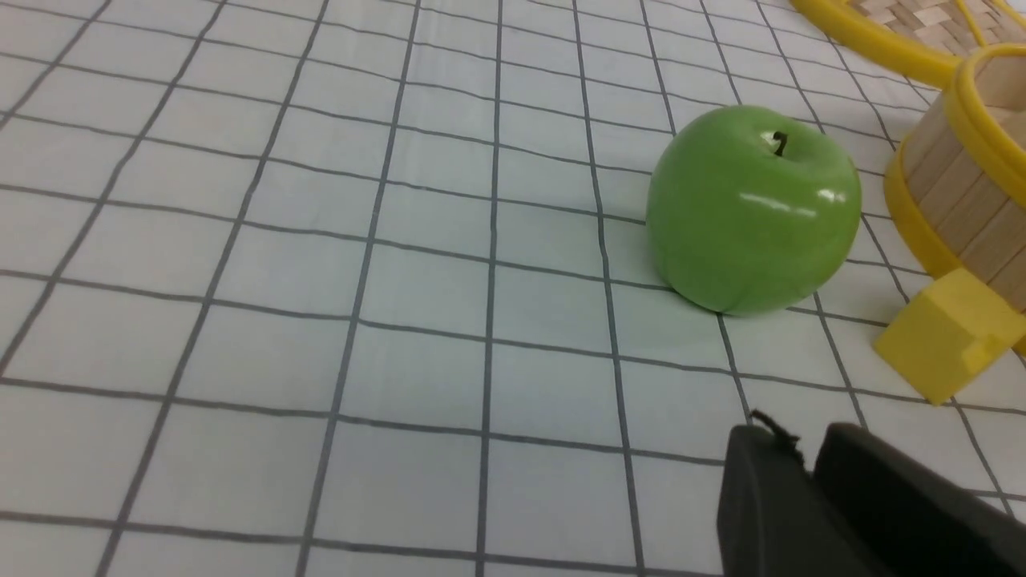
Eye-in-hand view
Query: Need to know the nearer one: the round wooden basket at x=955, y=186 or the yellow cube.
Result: the yellow cube
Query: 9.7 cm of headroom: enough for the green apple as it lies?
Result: yes
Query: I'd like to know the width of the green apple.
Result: about 7.7 cm
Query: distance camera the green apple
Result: about 25.4 cm
